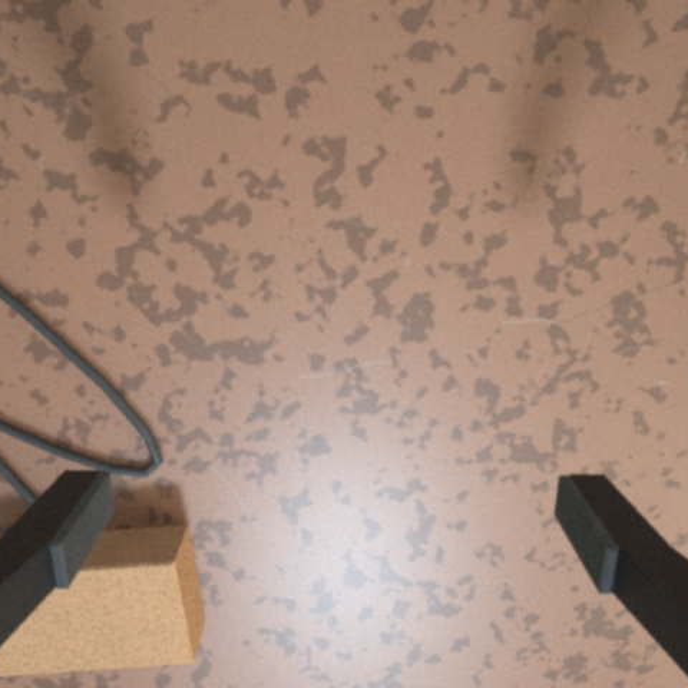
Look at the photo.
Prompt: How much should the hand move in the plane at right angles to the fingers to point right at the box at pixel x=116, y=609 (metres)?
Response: left: 0.073 metres, down: 0.074 metres

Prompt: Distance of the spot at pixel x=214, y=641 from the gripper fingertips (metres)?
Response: 0.137 metres

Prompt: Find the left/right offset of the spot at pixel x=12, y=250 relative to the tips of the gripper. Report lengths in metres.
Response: left: 0.101 metres

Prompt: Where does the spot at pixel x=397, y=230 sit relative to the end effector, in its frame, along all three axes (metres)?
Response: right: 0.019 metres, up: 0.050 metres, forward: 0.071 metres

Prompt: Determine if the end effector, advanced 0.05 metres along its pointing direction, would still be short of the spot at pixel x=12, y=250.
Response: yes

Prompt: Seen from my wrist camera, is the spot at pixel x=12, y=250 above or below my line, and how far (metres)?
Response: up: 0.043 metres

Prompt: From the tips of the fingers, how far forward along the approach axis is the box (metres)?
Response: 0.047 metres

